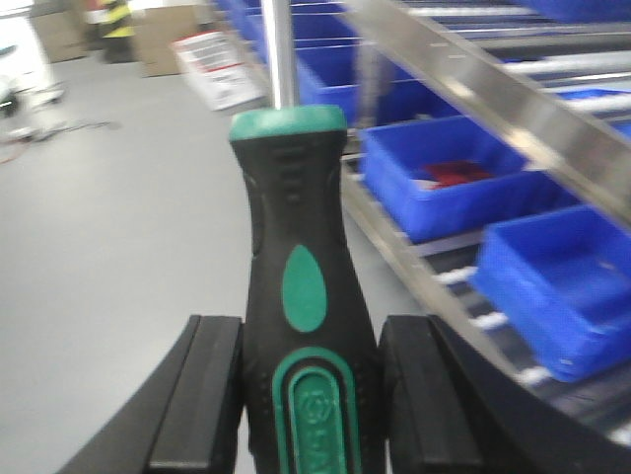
Of the spot at pixel (533, 314) and the spot at pixel (364, 78), the more distant from the viewpoint is the spot at pixel (364, 78).
Between the spot at pixel (76, 221) and the spot at pixel (595, 113), the one lying at greater depth is the spot at pixel (76, 221).
The distance between the camera and the spot at pixel (610, 364) comes out to 1.021 meters.
As for the spot at pixel (93, 173) and the spot at pixel (184, 399), the farther away is the spot at pixel (93, 173).
